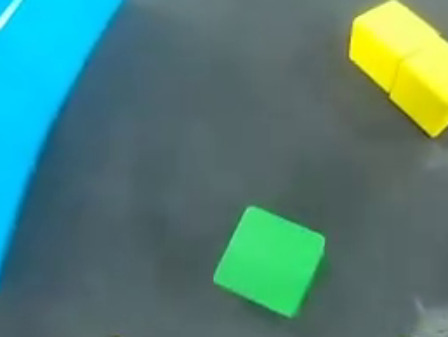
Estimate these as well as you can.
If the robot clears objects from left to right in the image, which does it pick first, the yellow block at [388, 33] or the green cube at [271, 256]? the green cube
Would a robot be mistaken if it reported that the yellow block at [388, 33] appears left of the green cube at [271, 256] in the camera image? yes
